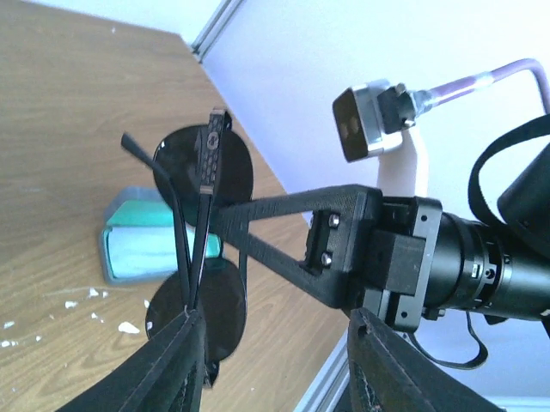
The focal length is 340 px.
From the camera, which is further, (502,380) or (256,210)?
(502,380)

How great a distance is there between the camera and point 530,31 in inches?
19.03

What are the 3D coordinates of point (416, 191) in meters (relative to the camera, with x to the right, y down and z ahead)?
(0.076, -0.010, 0.179)

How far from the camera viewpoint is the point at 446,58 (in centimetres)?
54.7

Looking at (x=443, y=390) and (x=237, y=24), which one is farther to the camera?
(x=237, y=24)

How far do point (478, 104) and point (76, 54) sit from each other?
63.2 cm

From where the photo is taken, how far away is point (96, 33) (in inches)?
21.99

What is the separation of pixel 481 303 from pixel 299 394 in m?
0.351

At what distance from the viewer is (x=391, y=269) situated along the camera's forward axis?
15.2 cm

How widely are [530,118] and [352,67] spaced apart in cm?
30.1

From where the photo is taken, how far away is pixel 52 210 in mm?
366

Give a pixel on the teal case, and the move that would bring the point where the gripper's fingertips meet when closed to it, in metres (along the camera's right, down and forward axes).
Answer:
(150, 245), offset (-0.154, 0.010, 0.324)

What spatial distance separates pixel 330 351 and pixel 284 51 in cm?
58.2

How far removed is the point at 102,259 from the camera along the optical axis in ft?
1.224

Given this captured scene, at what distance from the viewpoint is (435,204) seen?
0.152 m

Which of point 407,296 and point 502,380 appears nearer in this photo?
point 407,296

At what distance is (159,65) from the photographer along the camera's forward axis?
0.631 metres

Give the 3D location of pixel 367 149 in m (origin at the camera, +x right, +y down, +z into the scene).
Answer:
(0.052, -0.033, 0.186)
